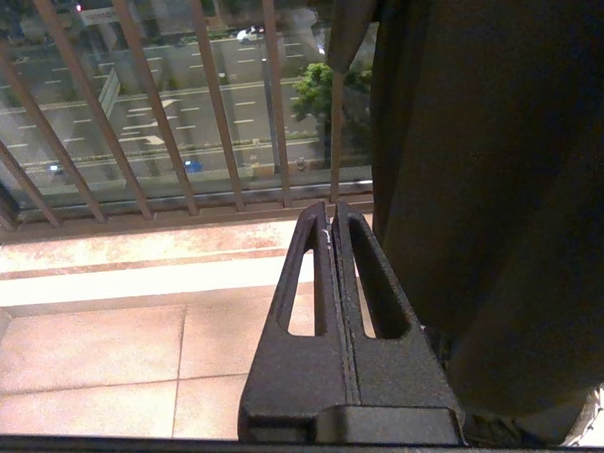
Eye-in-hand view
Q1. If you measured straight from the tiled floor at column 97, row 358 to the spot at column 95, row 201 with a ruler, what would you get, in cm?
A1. Around 49.7 cm.

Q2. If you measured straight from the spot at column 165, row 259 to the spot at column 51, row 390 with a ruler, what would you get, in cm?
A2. Around 53.6 cm.

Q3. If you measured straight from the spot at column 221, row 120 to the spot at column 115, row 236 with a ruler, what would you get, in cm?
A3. Around 49.7 cm.

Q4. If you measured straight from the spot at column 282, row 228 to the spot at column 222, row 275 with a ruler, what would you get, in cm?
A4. Around 25.0 cm.

